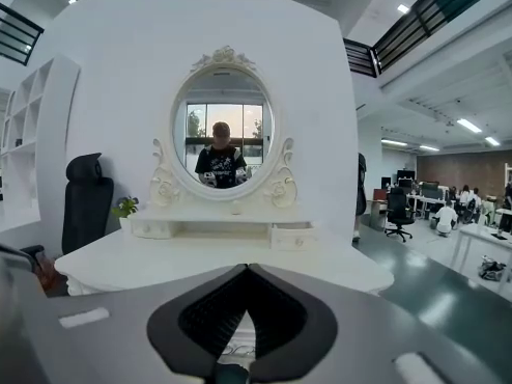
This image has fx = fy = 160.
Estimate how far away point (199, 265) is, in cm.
40.4
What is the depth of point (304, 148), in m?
0.664
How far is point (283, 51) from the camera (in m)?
0.609
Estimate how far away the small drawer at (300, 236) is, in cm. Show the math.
True size: about 16.1 cm
Edge pixels: (269, 237), (317, 236)
Size in the image = sqrt((317 - 269)^2 + (237 - 236)^2) = 48 px
Depth = focal length * true size / size in the image = 160 * 16.1 / 48 = 53.7 cm
